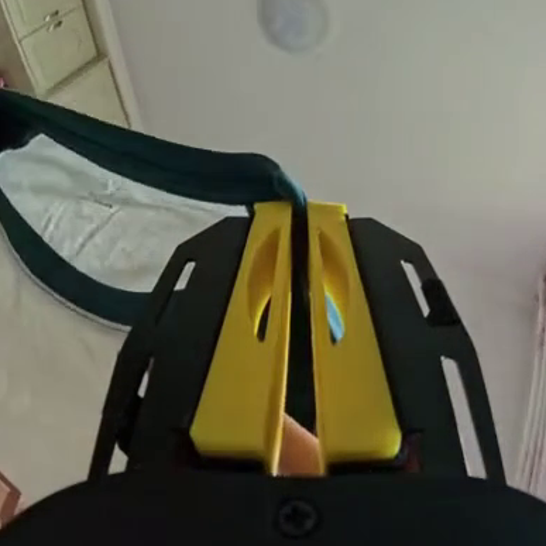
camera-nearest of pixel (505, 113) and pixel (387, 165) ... pixel (505, 113)
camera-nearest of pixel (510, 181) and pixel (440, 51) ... pixel (440, 51)
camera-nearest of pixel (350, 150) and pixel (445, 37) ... pixel (445, 37)
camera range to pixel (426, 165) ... 10.5 feet
